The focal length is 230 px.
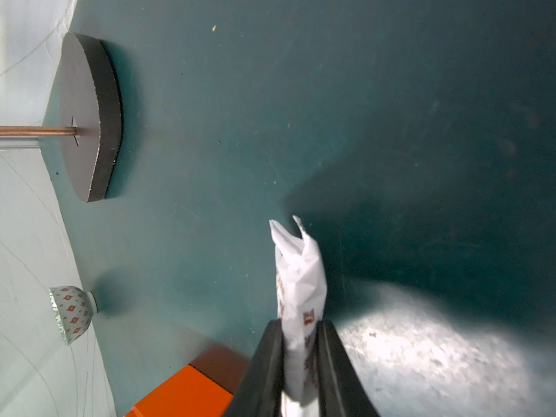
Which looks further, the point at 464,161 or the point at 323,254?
the point at 323,254

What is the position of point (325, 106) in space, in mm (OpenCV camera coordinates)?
(22, -44, 107)

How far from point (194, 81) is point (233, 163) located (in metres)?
0.066

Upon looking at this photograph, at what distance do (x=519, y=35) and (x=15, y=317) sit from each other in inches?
33.59

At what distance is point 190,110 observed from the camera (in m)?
0.180

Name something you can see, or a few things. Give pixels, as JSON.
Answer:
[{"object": "white cookie packet", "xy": [298, 281]}]

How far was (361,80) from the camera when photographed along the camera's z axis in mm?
95

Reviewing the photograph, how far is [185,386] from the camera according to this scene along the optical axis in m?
0.230

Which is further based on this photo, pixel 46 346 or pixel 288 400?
pixel 46 346

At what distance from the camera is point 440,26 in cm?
7.6

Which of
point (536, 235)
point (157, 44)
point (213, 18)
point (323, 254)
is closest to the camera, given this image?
point (536, 235)

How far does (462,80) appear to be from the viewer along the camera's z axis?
2.92 inches

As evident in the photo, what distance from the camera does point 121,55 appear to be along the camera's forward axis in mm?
236

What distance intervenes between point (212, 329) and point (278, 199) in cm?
14.1

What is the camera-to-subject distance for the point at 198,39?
160 millimetres

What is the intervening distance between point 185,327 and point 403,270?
0.761 feet

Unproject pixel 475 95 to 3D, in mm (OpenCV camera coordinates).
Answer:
(65, -34, 72)

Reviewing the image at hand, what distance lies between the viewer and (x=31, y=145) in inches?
23.06
